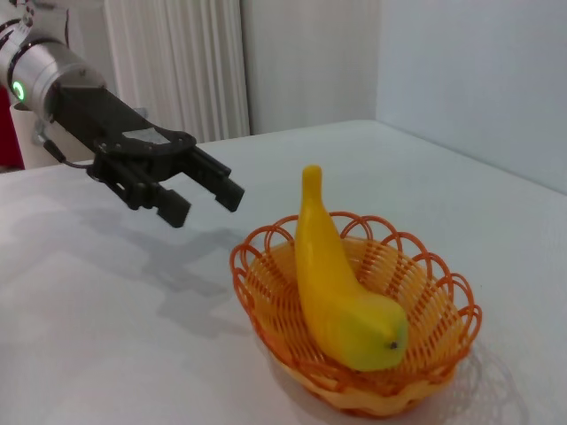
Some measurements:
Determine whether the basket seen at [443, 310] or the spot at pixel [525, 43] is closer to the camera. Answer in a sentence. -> Checking the basket seen at [443, 310] against the spot at pixel [525, 43], the one with less depth is the basket seen at [443, 310].
